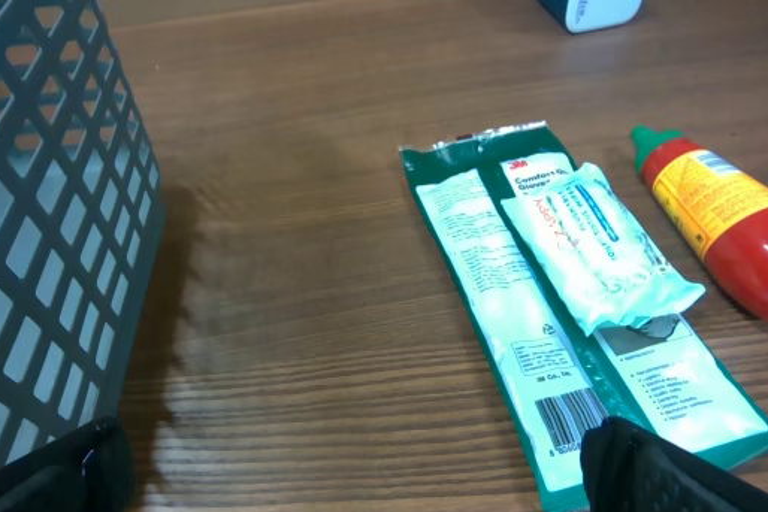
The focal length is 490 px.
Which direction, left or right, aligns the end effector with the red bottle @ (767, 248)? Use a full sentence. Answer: With respect to the fingers, the red bottle is located on the right.
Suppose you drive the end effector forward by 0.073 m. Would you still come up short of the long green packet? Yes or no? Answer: Yes
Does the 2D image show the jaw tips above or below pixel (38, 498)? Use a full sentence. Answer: In the 2D image, the jaw tips are above pixel (38, 498).
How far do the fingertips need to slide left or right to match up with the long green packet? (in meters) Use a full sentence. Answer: The left/right displacement of the long green packet relative to the tool tip is 0.164 m right.
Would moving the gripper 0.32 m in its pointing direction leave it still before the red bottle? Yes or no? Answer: No
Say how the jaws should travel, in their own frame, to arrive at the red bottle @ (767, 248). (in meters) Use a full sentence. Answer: The TCP reaches the red bottle @ (767, 248) after a tool-frame translation of 0.237 m right, 0.040 m down and 0.188 m forward.
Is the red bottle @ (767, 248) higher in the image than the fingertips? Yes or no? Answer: Yes.
